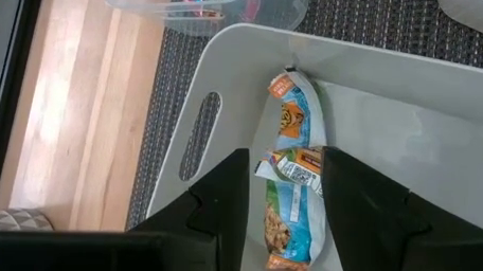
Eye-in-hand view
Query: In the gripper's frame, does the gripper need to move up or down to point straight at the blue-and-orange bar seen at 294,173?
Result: Down
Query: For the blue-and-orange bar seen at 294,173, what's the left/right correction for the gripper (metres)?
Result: 0.019 m to the right
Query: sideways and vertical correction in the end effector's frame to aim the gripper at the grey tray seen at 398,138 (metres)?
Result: 0.088 m to the right and 0.040 m down
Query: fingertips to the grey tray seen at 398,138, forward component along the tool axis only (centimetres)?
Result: 9.9 cm
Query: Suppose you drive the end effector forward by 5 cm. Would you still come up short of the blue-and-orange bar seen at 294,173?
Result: Yep
